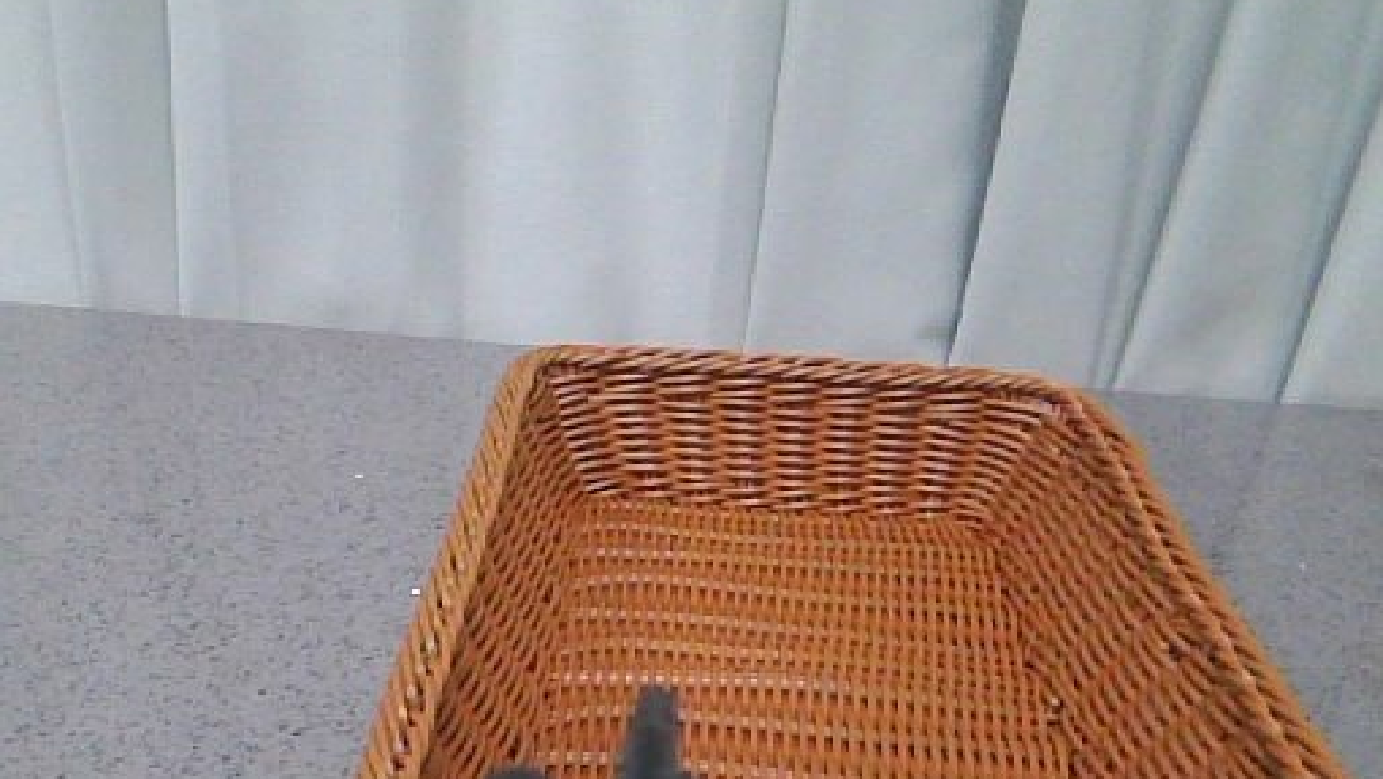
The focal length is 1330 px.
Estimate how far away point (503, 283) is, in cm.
74.5
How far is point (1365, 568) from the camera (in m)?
0.582
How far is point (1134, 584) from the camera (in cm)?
43.9
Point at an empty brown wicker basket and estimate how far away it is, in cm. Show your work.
Position in the image: (443, 598)
Edge pixels: (395, 669), (1322, 739)
Size in pixels = √((1322 - 395)² + (739 - 669)²) = 930 px
Real size ≈ 24.3 cm
Distance = focal length × real size / size in pixels = 1330 × 24.3 / 930 = 34.8 cm
